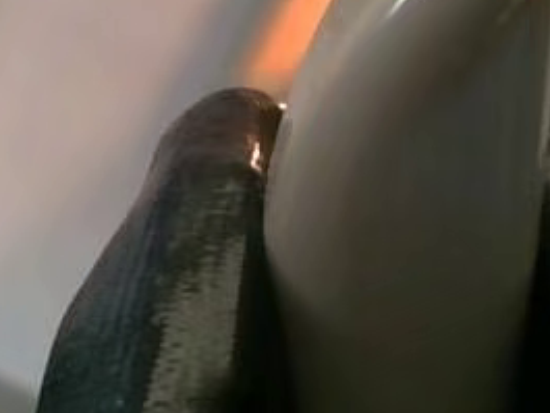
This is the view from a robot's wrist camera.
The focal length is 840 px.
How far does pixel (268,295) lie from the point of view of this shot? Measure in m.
0.064 m, roughly.
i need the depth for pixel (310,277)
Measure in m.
Pixel (310,277) sits about 0.063 m away.
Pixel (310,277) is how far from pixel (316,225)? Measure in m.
About 0.004 m.
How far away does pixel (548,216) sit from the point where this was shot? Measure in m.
It's about 0.066 m away.
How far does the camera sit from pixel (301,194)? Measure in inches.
2.4 in or so.
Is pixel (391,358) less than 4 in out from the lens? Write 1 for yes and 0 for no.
1
